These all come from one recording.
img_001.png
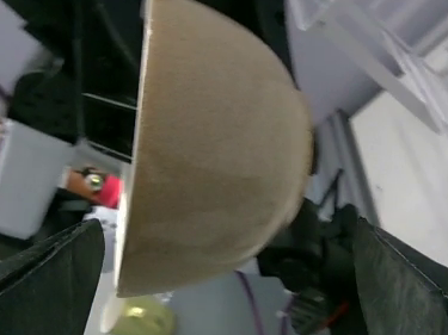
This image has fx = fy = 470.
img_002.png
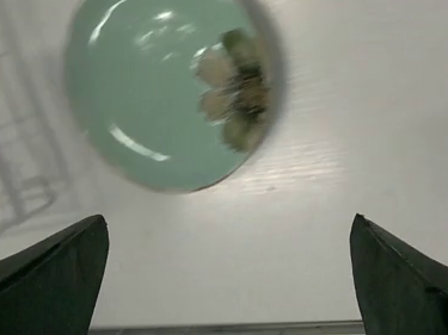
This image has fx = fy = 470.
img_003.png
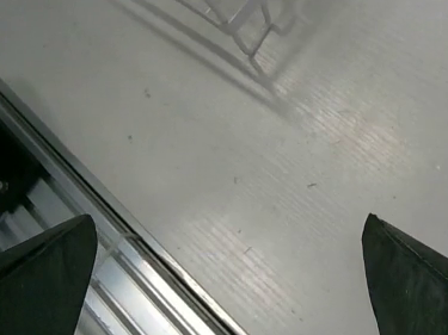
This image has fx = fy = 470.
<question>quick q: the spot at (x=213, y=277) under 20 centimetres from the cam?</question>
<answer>no</answer>
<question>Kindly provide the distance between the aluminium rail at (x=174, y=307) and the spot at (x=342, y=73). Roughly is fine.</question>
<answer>21 centimetres</answer>
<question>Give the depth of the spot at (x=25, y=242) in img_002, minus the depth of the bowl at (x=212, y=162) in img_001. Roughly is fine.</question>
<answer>42 centimetres</answer>
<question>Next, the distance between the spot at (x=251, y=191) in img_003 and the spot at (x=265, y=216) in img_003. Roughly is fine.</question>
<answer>2 centimetres</answer>
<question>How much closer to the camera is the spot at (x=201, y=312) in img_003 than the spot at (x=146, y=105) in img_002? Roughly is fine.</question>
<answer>9 centimetres</answer>
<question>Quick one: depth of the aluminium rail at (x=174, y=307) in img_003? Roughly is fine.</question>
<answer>35 centimetres</answer>
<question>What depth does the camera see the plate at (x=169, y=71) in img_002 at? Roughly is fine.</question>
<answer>41 centimetres</answer>
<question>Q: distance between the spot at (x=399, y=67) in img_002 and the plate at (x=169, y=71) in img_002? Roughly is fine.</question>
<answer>19 centimetres</answer>
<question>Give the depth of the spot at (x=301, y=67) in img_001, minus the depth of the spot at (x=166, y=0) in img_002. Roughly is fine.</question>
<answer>32 centimetres</answer>
